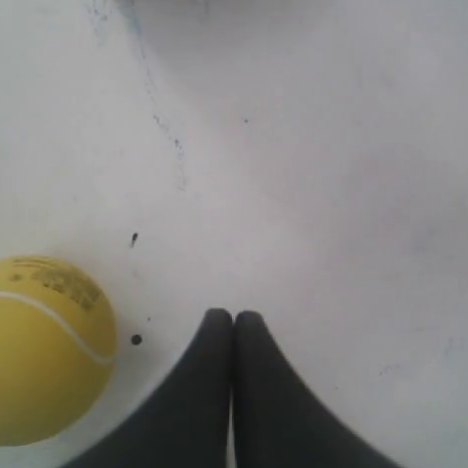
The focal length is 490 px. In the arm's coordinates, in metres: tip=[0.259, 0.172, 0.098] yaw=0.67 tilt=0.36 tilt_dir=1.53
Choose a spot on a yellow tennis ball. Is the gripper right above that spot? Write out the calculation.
Yellow tennis ball: at (19, 343)
Spot straight below the gripper: (177, 274)
Error right in the picture ≈ -0.052 m
Error up in the picture ≈ -0.005 m
Picture right, in the arm's axes = (cos(yaw), sin(yaw)) = (cos(0.67), sin(0.67)) = (0.784, 0.621)
Picture up, in the arm's axes = (-sin(yaw), cos(yaw)) = (-0.621, 0.784)
Move = error right * picture right + error up * picture up = -0.052 * (0.784, 0.621) + (-0.005) * (-0.621, 0.784) = (-0.038, -0.036) m
Target = tip + move = (0.259, 0.172) + (-0.038, -0.036) = (0.221, 0.136) m
Length of the move = sqrt((-0.038)^2 + (-0.036)^2) = 0.052 m
Lined up (within 0.02 m)? 0.052 >= 0.02, so no
